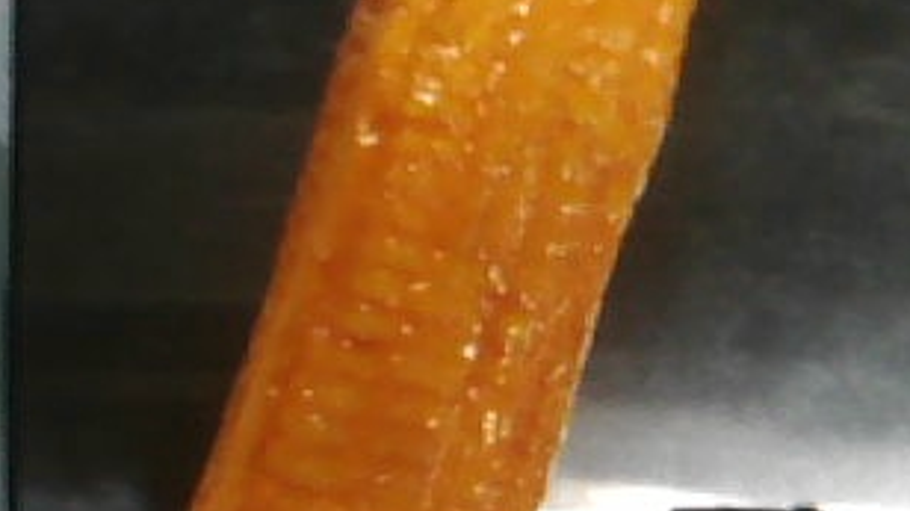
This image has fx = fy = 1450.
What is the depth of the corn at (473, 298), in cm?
16.4
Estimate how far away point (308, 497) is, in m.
0.160
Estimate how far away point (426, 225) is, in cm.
16.0
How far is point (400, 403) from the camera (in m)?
0.159
